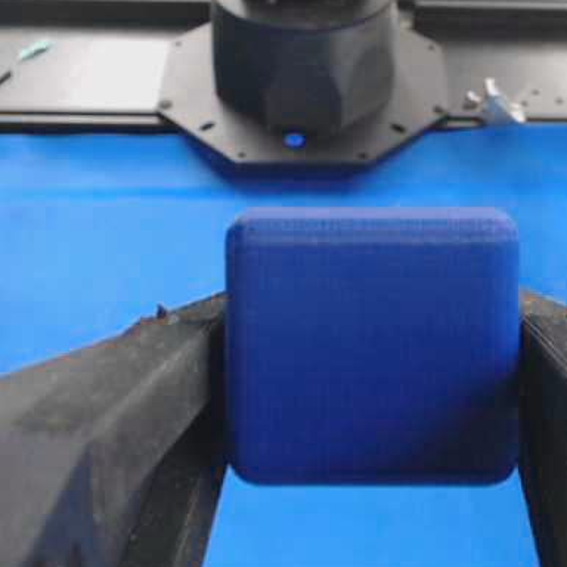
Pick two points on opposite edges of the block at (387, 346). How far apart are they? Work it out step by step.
Physical size ~ 4.2 cm
Edges: (225, 346), (519, 346)
Apparent size = 519 - 225 = 294 px
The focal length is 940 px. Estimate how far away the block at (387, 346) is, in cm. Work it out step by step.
Distance from the camera = focal length * physical size / apparent size = 940 * 4.2 / 294 = 13.4 cm
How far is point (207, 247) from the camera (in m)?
0.576
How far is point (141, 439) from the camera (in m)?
0.112
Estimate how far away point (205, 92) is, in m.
0.644
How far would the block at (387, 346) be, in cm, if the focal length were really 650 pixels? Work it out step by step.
Distance from the camera = focal length * physical size / apparent size = 650 * 4.2 / 294 = 9.3 cm
